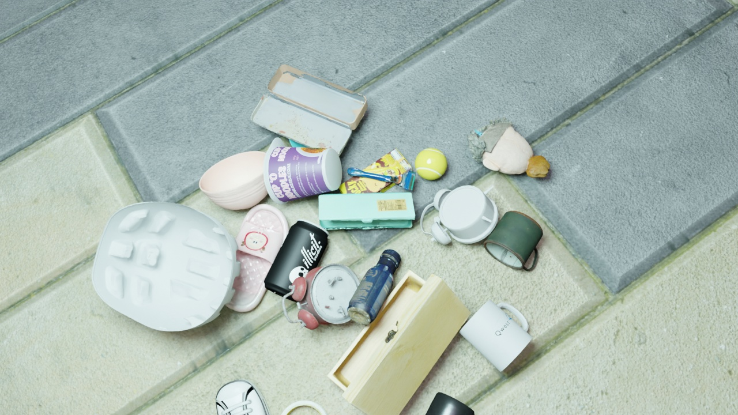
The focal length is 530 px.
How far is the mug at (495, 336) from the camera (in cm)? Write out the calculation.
Opposite edges: (477, 310), (521, 352)
True span ~ 11.0 cm
Span in the image = sqrt((521 - 477)**2 + (352 - 310)**2) = 61 px
Depth = focal length * true span / span in the image = 530 * 11.0 / 61 = 95.6 cm
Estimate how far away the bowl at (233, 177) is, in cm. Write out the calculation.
Opposite edges: (198, 185), (265, 185)
True span ~ 13.6 cm
Span in the image = 265 - 198 = 67 px
Depth = focal length * true span / span in the image = 530 * 13.6 / 67 = 107.6 cm
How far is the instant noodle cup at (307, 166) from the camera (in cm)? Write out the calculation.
Opposite edges: (263, 170), (342, 170)
True span ~ 15.7 cm
Span in the image = 342 - 263 = 79 px
Depth = focal length * true span / span in the image = 530 * 15.7 / 79 = 105.3 cm
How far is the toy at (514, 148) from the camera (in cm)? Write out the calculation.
Opposite edges: (489, 123), (543, 177)
True span ~ 15.6 cm
Span in the image = sqrt((543 - 489)**2 + (177 - 123)**2) = 76 px
Depth = focal length * true span / span in the image = 530 * 15.6 / 76 = 108.8 cm
